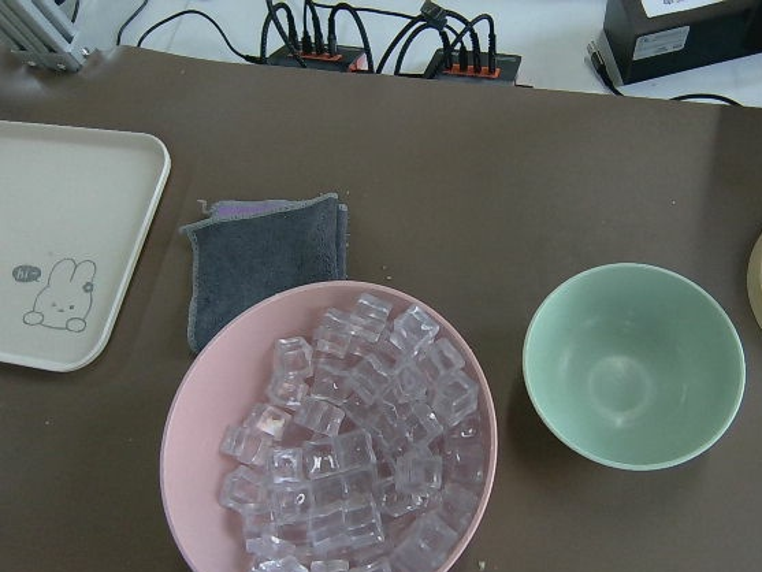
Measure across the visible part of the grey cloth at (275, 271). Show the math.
Physical size ≈ 12.7 cm
Edges: (193, 278), (345, 266)
Size in pixels = √((345 − 193)² + (278 − 266)²) = 152 px
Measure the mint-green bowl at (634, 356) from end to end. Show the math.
Physical size ≈ 13.4 cm
Edges: (523, 366), (744, 366)
Size in pixels = 744 − 523 = 221 px
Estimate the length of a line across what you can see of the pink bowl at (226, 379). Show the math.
Physical size ≈ 19.7 cm
Edges: (172, 534), (484, 378)
Size in pixels = √((484 − 172)² + (534 − 378)²) = 349 px
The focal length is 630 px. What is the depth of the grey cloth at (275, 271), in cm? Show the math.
Distance from the camera = focal length × physical size / size in pixels = 630 × 12.7 / 152 = 52.6 cm
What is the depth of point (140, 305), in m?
0.52
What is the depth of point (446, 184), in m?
0.52
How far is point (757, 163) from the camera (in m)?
0.49
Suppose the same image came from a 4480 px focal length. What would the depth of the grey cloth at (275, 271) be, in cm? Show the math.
Distance from the camera = focal length × physical size / size in pixels = 4480 × 12.7 / 152 = 374.3 cm
